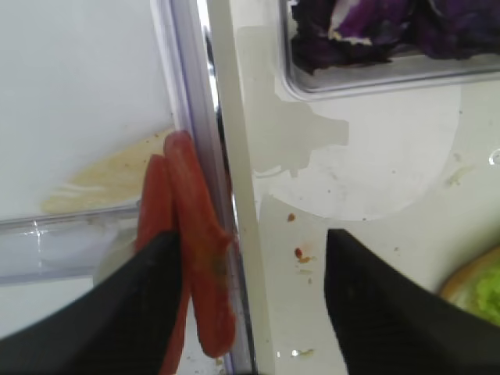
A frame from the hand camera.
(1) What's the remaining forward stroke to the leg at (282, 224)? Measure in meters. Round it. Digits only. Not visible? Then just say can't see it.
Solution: can't see it
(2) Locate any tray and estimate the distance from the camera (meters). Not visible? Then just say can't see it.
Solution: (351, 179), 0.18 metres
